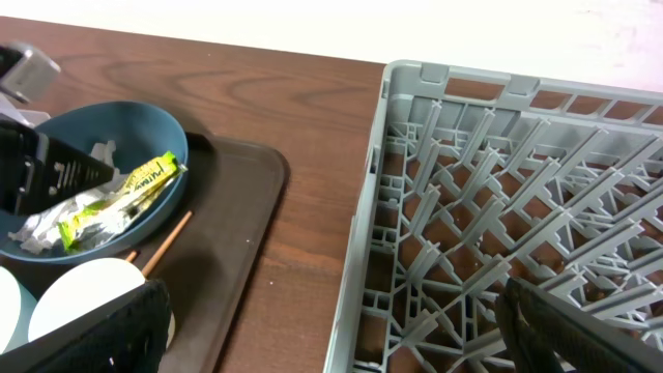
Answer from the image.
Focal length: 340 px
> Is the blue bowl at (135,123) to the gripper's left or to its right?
left
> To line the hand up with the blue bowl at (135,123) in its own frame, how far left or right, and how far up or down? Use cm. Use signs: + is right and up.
(-23.7, -3.0)
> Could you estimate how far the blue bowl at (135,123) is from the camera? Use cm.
40.6
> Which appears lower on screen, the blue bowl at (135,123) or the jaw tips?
the jaw tips
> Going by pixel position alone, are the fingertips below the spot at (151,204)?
yes
